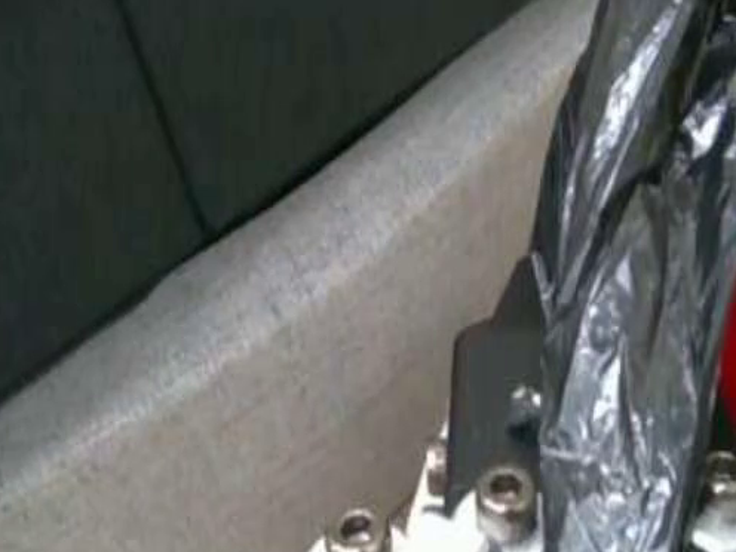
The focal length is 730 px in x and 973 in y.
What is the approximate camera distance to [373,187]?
33.3cm

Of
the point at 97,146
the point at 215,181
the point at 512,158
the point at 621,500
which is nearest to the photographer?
the point at 621,500

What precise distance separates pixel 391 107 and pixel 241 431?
0.432ft

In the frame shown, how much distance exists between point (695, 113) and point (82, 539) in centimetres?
28.4

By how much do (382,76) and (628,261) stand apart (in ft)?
0.83

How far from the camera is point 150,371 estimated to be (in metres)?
0.30

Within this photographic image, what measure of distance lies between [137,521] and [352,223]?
132mm

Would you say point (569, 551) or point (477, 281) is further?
point (477, 281)

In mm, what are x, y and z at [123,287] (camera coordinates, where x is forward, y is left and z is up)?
(300, 95, -4)

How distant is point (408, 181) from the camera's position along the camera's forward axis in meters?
0.33

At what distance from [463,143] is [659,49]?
0.827 ft

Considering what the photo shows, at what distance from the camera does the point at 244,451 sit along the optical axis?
330 mm

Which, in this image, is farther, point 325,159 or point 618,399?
point 325,159

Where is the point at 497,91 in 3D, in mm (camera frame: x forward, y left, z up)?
(356, -66, 69)

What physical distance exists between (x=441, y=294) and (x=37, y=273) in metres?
0.18

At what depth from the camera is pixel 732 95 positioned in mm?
94

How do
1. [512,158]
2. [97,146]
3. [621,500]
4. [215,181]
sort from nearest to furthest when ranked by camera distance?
1. [621,500]
2. [97,146]
3. [215,181]
4. [512,158]

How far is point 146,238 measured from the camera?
29.8 cm

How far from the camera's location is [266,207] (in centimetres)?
32.9

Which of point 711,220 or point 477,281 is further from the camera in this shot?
point 477,281

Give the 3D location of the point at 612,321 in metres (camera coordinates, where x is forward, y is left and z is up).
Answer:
(0.090, -0.032, -0.004)

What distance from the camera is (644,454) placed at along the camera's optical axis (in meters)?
0.09

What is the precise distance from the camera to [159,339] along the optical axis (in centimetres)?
30.3
